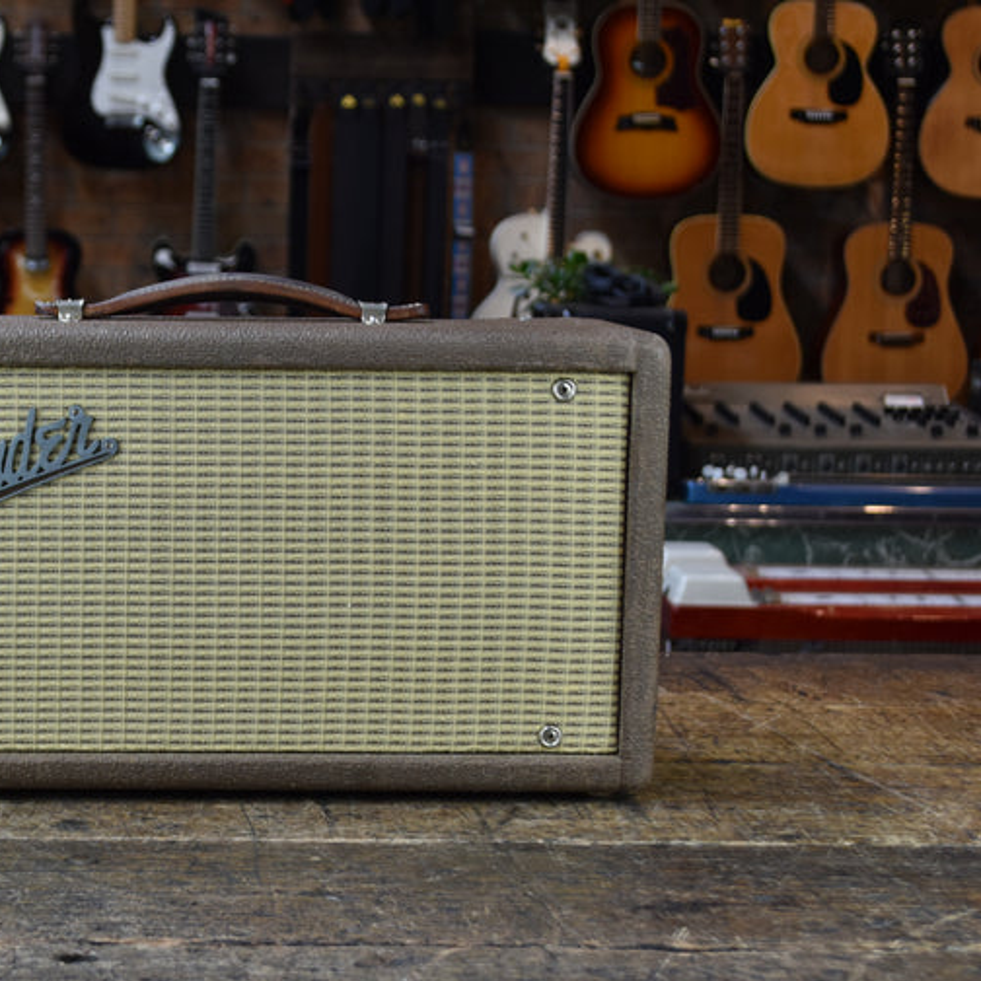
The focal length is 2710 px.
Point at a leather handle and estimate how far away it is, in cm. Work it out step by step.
Position in the image: (232, 294)
Edge pixels: (41, 302), (423, 302)
Size in the image = 423 − 41 = 382 px
Actual size ≈ 21.1 cm
Distance = focal length × actual size ÷ size in the image = 2710 × 21.1 ÷ 382 = 149.7 cm
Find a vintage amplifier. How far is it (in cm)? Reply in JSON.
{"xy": [217, 553], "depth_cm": 148.8}
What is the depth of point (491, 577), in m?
1.490
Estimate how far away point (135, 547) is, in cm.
148.6
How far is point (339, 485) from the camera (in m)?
1.486
